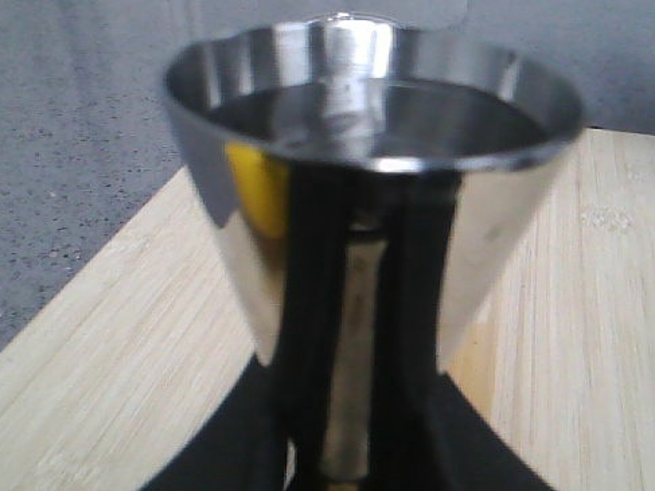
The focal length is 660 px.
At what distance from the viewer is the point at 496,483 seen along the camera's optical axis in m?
0.074

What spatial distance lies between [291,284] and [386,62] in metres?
0.050

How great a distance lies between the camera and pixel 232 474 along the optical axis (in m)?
0.075

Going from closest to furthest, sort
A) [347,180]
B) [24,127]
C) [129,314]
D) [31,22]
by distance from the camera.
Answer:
[347,180] < [129,314] < [24,127] < [31,22]

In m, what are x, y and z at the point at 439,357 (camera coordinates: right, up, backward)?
(0.013, -0.013, -0.079)

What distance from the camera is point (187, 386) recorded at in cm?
20.5

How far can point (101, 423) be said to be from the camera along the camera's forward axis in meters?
0.194

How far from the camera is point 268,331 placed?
77 mm

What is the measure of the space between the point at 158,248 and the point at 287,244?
0.205 meters

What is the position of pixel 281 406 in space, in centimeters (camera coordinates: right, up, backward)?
(-0.6, -2.0, -8.3)

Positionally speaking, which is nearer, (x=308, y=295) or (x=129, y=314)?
(x=308, y=295)

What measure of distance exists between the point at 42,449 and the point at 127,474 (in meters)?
0.026

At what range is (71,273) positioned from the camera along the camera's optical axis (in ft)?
0.910

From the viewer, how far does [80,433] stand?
7.56 inches

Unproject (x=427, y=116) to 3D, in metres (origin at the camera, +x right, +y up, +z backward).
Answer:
(0.016, 0.020, -0.102)

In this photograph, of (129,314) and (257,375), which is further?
(129,314)

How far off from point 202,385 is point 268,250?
14.8 cm

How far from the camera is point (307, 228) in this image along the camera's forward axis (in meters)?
0.061

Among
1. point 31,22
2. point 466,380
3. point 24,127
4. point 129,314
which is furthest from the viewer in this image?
point 31,22

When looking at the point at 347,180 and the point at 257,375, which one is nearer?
the point at 347,180

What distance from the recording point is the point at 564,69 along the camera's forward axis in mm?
445

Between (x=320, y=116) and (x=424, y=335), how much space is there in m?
0.043

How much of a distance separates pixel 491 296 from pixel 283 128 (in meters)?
0.153
